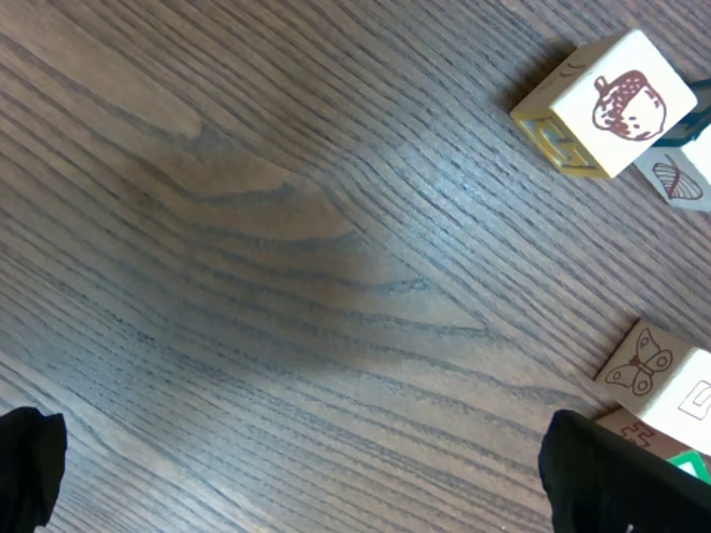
Question: Is it an upward or downward move in the gripper's image to point at the yellow-faced cube near 613,98? Reply in plain English.
Answer: To line up on the yellow-faced cube near 613,98, the camera view shows the gripper should go up.

Question: Is the yellow-faced cube near 613,98 left or right of the robot hand? Reply in plain English.
Answer: Relative to the gripper, the yellow-faced cube near 613,98 is on the right.

Question: Determine whether the butterfly cube near 686,391 is within 9.9 cm of the end-effector fingertips. True or false?
Answer: false

Question: how far ahead along the gripper direction is the yellow-faced cube near 613,98
(Unit: cm) Reply in plain English.
Answer: Along the gripper's pointing direction, the yellow-faced cube near 613,98 lies ahead of the fingertips by 7.5 cm.

